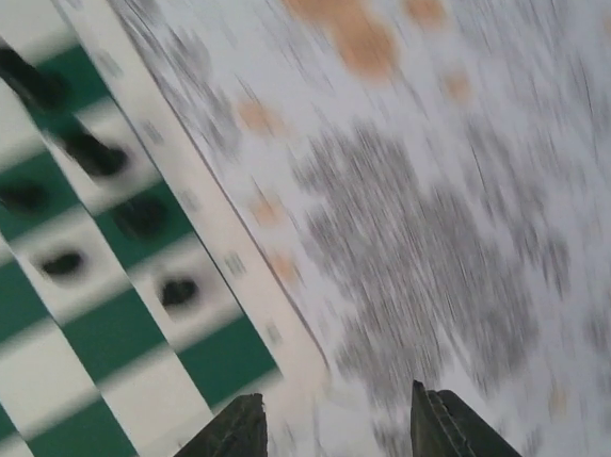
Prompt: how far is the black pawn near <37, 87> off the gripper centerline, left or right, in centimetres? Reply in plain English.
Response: In the left-right direction, the black pawn near <37, 87> is displaced from the claw by 14.4 centimetres to the left.

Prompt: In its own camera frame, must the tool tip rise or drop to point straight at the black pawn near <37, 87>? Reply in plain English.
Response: To aim directly at the black pawn near <37, 87>, the end effector must shift, in its own camera frame, up.

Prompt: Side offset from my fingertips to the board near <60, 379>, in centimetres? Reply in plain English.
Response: The TCP must translate sideways to align with the board near <60, 379>, by 13.0 centimetres to the left.

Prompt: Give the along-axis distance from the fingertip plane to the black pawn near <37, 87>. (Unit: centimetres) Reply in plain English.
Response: The fingertips would draw even with the black pawn near <37, 87> after a forward move of 14.5 centimetres.

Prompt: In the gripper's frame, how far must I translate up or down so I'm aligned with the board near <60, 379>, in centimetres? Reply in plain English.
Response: In the gripper's own frame, the vertical correction needed to align with the board near <60, 379> is 6.6 centimetres down.

